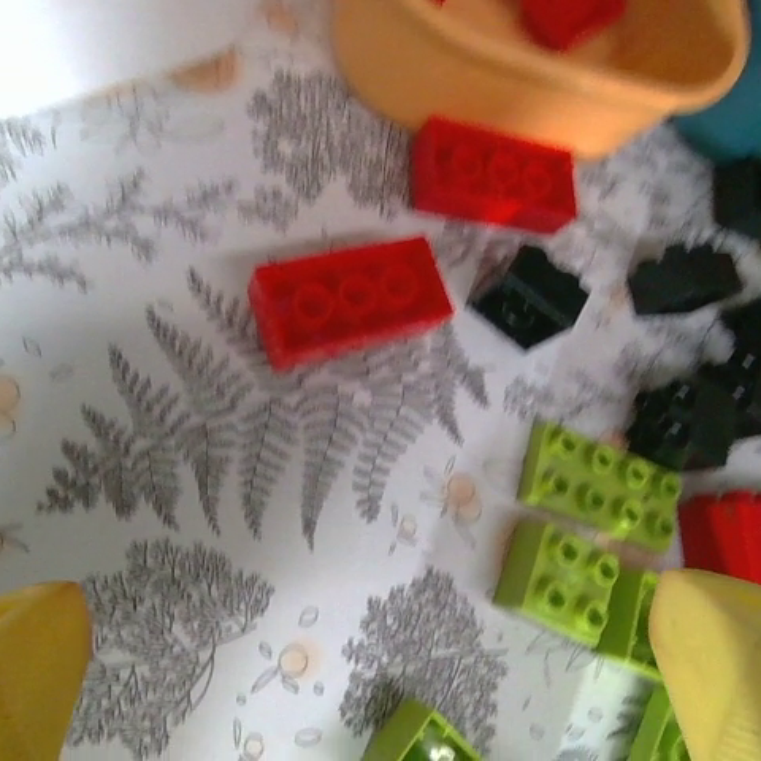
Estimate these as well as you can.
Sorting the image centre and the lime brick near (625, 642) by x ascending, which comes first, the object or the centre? the centre
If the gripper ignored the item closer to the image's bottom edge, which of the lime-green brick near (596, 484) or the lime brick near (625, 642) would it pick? the lime-green brick
